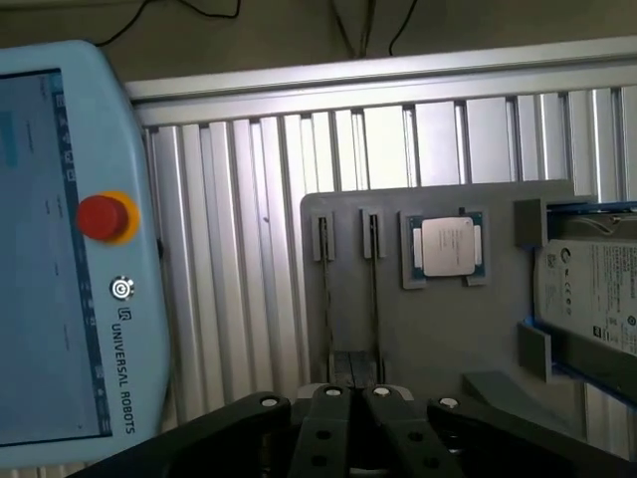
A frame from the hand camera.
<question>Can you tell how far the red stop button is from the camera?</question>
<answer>0.248 meters.</answer>
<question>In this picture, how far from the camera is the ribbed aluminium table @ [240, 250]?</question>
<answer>0.309 meters.</answer>
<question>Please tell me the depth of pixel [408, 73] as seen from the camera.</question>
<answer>0.299 meters.</answer>
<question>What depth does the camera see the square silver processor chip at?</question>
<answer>0.283 meters.</answer>
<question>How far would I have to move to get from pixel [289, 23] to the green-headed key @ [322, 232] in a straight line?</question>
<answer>I can't answer that: there isn't a green-headed key in the photo.</answer>
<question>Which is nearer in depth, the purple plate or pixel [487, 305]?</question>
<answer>I don't see the purple plate anywhere in the frame.</answer>
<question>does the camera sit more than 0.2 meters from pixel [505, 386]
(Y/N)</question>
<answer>Y.</answer>
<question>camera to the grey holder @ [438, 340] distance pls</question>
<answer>0.300 meters.</answer>
